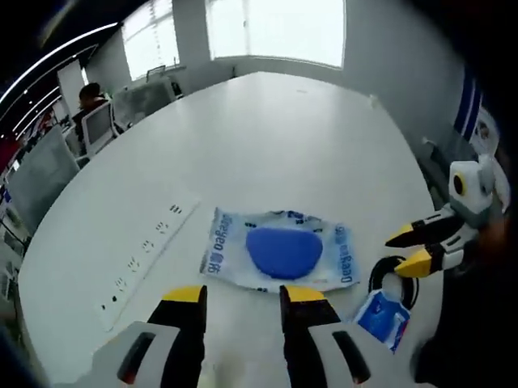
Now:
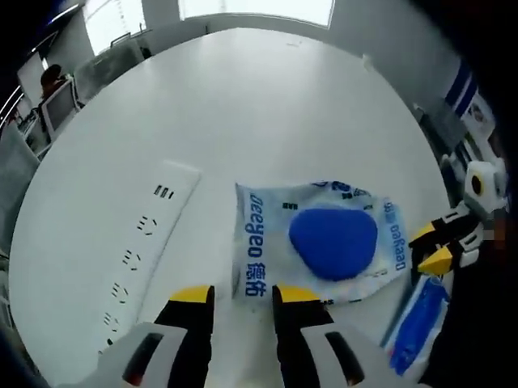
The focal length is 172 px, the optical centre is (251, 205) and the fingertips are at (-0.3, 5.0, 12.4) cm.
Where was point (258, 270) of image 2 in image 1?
[218, 268]
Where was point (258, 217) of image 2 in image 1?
[224, 227]
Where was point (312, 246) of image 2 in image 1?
[261, 252]
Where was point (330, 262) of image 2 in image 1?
[273, 264]
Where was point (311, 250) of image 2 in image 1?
[259, 254]
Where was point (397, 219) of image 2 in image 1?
[348, 240]
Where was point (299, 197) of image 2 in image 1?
[259, 220]
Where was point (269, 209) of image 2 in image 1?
[236, 226]
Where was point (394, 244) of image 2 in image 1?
[341, 260]
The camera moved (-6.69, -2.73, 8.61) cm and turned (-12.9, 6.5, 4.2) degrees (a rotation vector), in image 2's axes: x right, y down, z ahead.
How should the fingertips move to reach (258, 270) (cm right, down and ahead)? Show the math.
In image 1: (218, 268)
Lens distortion: small
Without the rotation = (218, 268) rotated by (12.9, -6.5, -4.2) degrees = (203, 231)
Shift in x = 203 - 258 = -55 px
Pixels from centre = 203 - 251 = -48 px
Depth = (focal length * move right - pixels from centre * move ahead) / shift = (172 * (-6.69) - (-48) * 8.61) / (-55) = (-1150.68 - (-413.28)) / (-55) = -737.4 / (-55) = 13.4 cm
Right of the camera ~ 0.6 cm
Down from the camera ~ 5.4 cm
Offset = (right, down, depth) - fingertips = (0.6, 5.4, 13.4) - (-0.3, 5.0, 12.4) = (0.9, 0.4, 1.0) cm
Would the fingertips close on that exact spot? maybe
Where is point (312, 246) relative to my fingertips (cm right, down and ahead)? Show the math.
In image 1: (261, 252)
Lens distortion: small
Without the rotation = (261, 252) rotated by (12.9, -6.5, -4.2) degrees = (243, 212)
Shift in x = 243 - 312 = -69 px
Pixels from centre = 243 - 251 = -8 px
Depth = (focal length * move right - pixels from centre * move ahead) / shift = (172 * (-6.69) - (-8) * 8.61) / (-69) = (-1150.68 - (-68.88)) / (-69) = -1081.8 / (-69) = 15.7 cm
Right of the camera ~ 5.9 cm
Down from the camera ~ 4.1 cm
Offset = (right, down, depth) - fingertips = (5.9, 4.1, 15.7) - (-0.3, 5.0, 12.4) = (6.2, -0.9, 3.3) cm
Would the fingertips close on that exact spot? no
